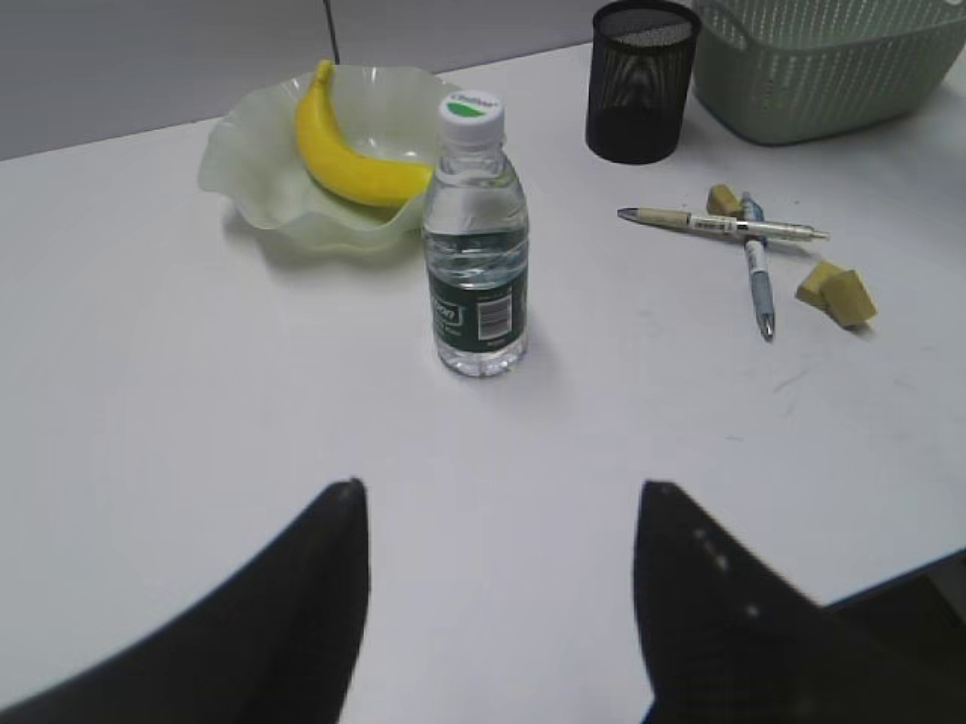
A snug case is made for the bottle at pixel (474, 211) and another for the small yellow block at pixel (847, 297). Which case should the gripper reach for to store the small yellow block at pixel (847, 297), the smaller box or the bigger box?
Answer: the smaller box
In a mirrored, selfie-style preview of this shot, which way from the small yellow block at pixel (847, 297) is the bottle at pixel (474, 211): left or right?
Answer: right
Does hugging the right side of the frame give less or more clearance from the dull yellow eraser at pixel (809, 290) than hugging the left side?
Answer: less
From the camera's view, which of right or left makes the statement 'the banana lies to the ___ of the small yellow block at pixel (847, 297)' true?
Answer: left
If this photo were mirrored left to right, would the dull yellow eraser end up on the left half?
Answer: yes
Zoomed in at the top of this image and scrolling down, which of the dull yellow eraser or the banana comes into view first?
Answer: the banana
